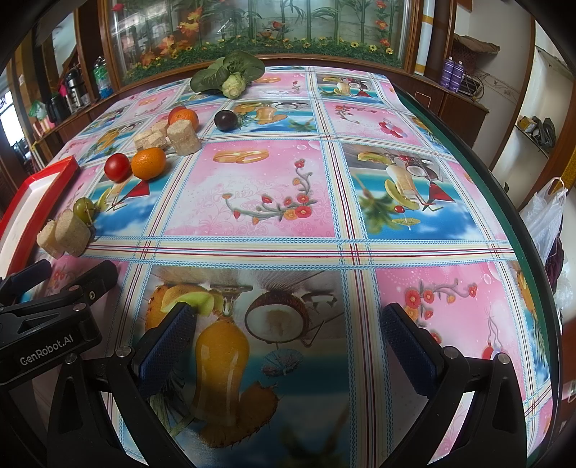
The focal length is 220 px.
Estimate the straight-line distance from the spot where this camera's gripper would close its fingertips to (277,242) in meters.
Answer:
0.04

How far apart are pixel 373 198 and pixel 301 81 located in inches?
13.45

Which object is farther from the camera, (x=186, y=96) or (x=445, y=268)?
(x=186, y=96)

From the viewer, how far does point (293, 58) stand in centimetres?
83.8

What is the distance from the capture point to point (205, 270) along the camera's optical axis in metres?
0.13

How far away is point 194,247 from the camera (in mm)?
136

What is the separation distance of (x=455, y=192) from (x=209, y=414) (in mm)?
267

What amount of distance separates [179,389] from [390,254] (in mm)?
146

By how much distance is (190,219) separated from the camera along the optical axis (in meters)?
0.15

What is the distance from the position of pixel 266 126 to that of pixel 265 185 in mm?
113

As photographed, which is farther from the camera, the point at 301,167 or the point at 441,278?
the point at 301,167

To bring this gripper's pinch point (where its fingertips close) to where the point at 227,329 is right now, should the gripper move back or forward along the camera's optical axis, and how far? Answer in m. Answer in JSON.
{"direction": "back", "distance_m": 0.023}

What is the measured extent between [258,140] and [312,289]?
0.17m

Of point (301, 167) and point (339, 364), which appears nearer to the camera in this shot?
point (339, 364)

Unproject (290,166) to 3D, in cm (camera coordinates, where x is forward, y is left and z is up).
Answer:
(18.6, -0.4, 6.4)

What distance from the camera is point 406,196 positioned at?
0.546 ft

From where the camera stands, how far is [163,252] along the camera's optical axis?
134 mm

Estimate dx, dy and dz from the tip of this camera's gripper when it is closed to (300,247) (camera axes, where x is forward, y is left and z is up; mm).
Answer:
(7, -8, 32)

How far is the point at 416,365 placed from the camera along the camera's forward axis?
2.58 inches

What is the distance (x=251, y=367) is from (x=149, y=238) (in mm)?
114

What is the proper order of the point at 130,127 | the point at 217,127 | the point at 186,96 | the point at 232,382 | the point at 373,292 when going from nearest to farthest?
1. the point at 232,382
2. the point at 373,292
3. the point at 217,127
4. the point at 130,127
5. the point at 186,96

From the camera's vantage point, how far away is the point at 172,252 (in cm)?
13.4

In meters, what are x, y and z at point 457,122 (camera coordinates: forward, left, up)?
(0.845, -0.983, 0.675)

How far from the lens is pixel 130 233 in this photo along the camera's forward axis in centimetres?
14.3

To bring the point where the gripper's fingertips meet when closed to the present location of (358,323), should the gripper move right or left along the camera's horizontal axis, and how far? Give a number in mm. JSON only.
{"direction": "right", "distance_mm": 38}

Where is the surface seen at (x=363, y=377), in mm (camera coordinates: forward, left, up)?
(90, -39, -68)

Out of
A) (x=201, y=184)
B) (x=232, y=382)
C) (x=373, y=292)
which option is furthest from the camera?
(x=201, y=184)
